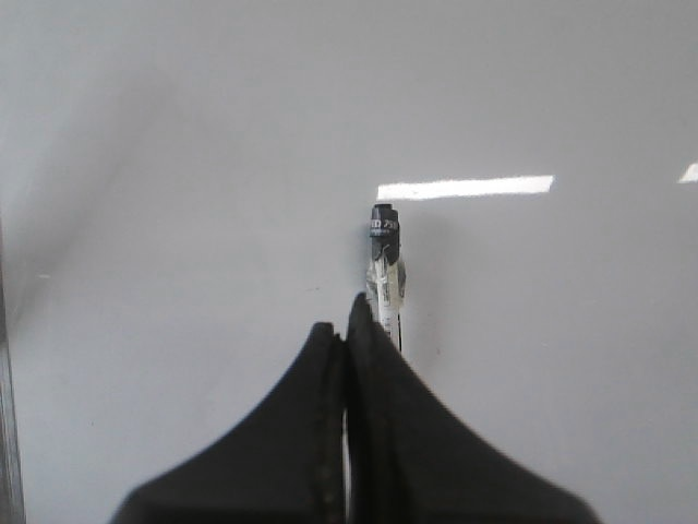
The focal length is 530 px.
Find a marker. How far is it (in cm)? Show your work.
Pixel: (386, 268)
Endpoints: (366, 277), (405, 277)
Apparent size = 405 - 366 = 39 px
Physical size: about 2.8 cm
Depth = focal length * physical size / apparent size = 530 * 2.8 / 39 = 38.1 cm
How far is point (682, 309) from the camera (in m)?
0.40
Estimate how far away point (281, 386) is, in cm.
9.2
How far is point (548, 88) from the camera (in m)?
0.40
